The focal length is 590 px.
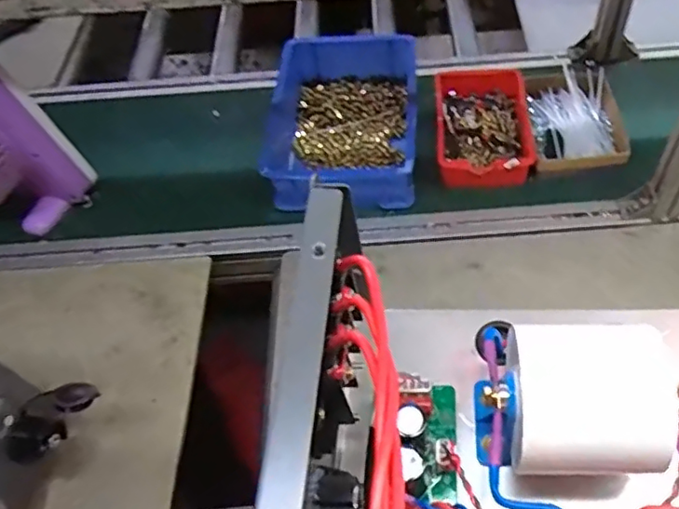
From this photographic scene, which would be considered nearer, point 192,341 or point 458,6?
point 192,341

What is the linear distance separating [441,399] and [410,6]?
1.614 meters

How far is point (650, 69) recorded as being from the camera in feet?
3.194

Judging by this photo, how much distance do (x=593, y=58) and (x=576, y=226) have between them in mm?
370

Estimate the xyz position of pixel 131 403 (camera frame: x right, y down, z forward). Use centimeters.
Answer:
(-23.6, 17.3, 72.6)

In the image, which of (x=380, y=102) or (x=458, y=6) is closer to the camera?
(x=380, y=102)

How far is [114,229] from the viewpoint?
35.65 inches

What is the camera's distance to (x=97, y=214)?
92.6 centimetres

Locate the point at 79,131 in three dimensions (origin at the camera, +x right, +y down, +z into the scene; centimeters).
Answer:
(-43.8, -21.1, 109.0)

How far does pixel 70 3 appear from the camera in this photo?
560 mm

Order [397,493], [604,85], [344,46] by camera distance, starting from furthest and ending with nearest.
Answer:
[344,46] > [604,85] > [397,493]

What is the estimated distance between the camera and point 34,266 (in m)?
0.910

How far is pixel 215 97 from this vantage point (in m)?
1.047

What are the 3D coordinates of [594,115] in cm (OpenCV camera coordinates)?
(39.1, -21.2, 85.8)

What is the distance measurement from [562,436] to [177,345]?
60.2cm

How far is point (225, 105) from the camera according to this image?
102.6cm

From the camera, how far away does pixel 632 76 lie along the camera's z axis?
0.984m

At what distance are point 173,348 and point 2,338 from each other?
9.42 inches

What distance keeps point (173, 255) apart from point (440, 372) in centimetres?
58.9

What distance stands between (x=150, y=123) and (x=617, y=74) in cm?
82.6

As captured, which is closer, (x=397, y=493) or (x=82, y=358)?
(x=397, y=493)

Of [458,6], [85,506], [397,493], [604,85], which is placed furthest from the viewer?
[458,6]

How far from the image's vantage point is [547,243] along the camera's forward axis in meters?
0.776
